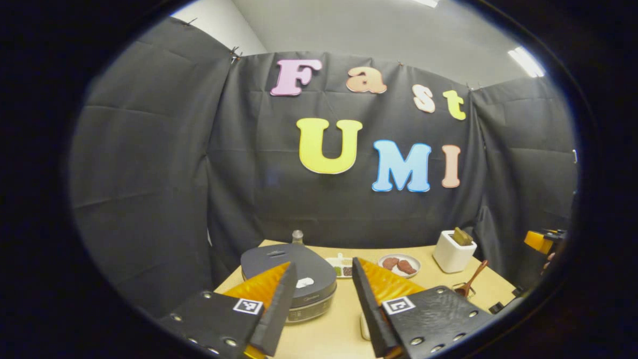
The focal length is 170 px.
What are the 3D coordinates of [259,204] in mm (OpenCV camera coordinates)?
(-326, 152, 887)

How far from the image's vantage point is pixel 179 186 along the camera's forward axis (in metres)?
0.64

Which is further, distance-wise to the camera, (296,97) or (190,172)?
(296,97)

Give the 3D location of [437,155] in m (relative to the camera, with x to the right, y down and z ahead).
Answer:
(0.710, -0.166, 0.842)

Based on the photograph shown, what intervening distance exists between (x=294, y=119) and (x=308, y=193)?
45.1 cm

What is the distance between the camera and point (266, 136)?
87.0cm

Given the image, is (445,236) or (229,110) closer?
(445,236)

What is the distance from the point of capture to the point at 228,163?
85.6 centimetres

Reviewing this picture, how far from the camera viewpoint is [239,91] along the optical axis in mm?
850

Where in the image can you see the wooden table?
[334, 341]

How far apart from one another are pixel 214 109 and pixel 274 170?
596 mm

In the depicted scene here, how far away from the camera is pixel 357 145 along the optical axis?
33.84 inches

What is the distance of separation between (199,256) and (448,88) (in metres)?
2.03

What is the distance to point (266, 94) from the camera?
2.810 feet

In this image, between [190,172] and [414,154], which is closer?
[190,172]

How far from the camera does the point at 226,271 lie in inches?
35.24

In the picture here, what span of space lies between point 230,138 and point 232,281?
2.646 feet

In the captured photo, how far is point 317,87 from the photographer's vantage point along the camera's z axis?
848mm

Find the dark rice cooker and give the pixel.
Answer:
(314,268)
